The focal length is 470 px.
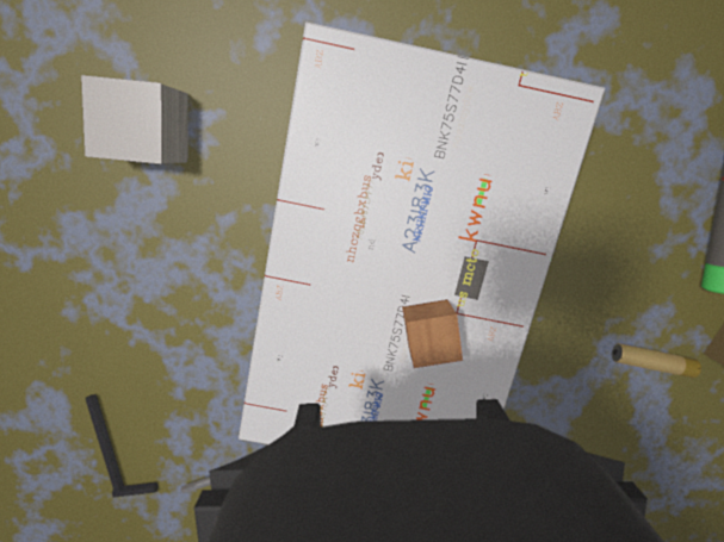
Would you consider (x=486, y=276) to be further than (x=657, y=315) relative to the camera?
No

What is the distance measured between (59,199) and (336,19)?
0.165 metres

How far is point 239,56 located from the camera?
0.221 metres

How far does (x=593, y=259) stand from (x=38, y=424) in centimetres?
32.3

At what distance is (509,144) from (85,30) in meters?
0.200

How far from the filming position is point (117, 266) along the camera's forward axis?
24.5cm

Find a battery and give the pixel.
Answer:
[656, 360]

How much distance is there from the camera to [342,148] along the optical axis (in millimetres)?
182

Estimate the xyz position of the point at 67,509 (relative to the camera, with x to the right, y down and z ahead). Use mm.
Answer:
(-180, 145, 282)

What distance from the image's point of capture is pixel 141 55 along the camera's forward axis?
22.1 centimetres

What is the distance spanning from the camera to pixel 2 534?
28.6 centimetres

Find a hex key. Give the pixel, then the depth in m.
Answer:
(111, 456), 0.268 m

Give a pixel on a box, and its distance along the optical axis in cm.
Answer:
[408, 226], 19.0 cm

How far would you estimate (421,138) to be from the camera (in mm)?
182

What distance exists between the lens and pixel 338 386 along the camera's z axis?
20.7cm

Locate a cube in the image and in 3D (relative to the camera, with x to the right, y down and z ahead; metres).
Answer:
(432, 334), at (0.027, 0.024, 0.180)

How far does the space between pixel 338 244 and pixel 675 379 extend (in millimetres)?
211

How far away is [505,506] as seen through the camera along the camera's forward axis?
63 mm

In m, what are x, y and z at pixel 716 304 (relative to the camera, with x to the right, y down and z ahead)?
(0.189, 0.018, 0.254)

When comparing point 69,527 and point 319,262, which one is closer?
point 319,262

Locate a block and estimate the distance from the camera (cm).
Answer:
[134,120], 19.7 cm
